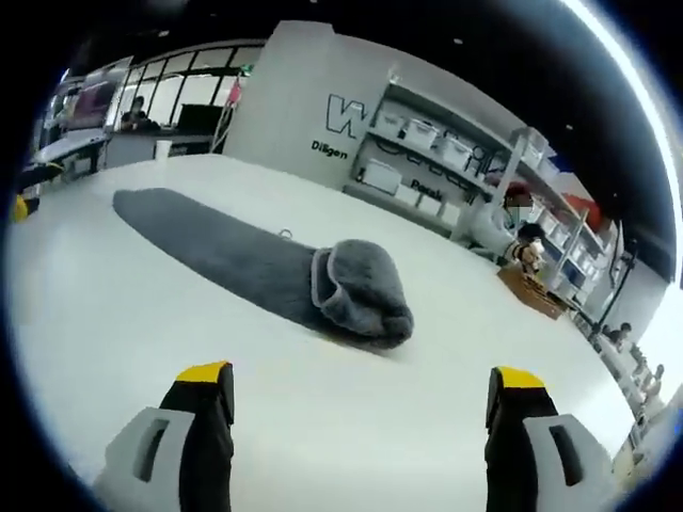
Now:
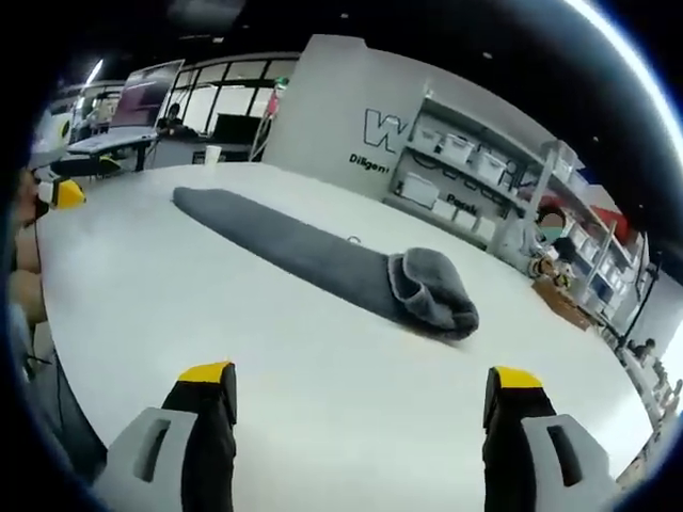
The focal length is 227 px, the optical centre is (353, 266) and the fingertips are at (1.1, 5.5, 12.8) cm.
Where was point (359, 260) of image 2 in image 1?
[282, 258]
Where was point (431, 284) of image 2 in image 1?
[357, 283]
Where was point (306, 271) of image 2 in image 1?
[220, 273]
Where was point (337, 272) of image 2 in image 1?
[253, 273]
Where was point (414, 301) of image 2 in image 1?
[328, 305]
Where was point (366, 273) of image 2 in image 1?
[287, 272]
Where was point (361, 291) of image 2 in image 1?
[275, 295]
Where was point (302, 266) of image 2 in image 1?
[217, 267]
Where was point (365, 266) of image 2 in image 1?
[289, 264]
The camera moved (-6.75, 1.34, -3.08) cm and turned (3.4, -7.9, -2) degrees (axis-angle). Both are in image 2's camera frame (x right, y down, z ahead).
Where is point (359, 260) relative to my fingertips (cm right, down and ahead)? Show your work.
In image 1: (282, 258)
Lens distortion: small
With the camera's turn undone = (282, 258) rotated by (-3.4, 7.9, 2) degrees = (315, 270)
Parallax in x = 315 - 359 = -44 px
Pixels from centre = 315 - 353 = -38 px
Depth = (focal length * move right - pixels from centre * move ahead) / parallax = (227 * (-6.75) - (-38) * (-3.08)) / (-44) = (-1532.25 - 117.04) / (-44) = -1649.29 / (-44) = 37.5 cm
Right of the camera = (x - centre x) * depth / focal length = (359 - 353) * 37.5 / 227 = 1.0 cm
Down from the camera = (y - centre y) * depth / focal length = (260 - 266) * 37.5 / 227 = -1.0 cm
From the fingertips = (right, down, depth) - fingertips = (1.0, -1.0, 37.5) - (1.1, 5.5, 12.8) = (-0.1, -6.5, 24.7) cm
Between the fingers? no
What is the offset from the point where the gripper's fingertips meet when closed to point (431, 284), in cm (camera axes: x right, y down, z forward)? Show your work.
In image 1: (357, 283)
Lens distortion: too large to triangulate
Depth ≈ 30.9 cm
Right of the camera ≈ 11.2 cm
Down from the camera ≈ 2.6 cm
From the fingertips = (right, down, depth) - fingertips = (11.2, 2.6, 30.9) - (1.1, 5.5, 12.8) = (10.1, -2.9, 18.1) cm
Between the fingers? no
